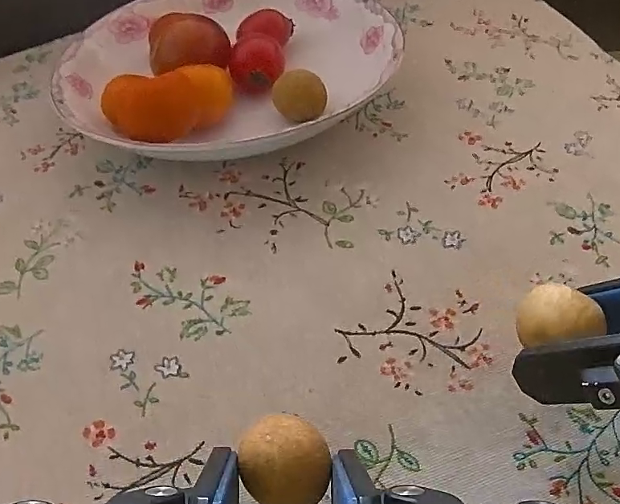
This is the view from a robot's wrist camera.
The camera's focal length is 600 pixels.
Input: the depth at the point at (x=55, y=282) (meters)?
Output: 0.236 metres
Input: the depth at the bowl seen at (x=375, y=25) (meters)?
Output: 0.312 metres
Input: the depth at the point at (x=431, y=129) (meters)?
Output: 0.295 metres
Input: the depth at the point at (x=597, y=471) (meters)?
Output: 0.175 metres
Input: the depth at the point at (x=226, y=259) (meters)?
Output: 0.242 metres
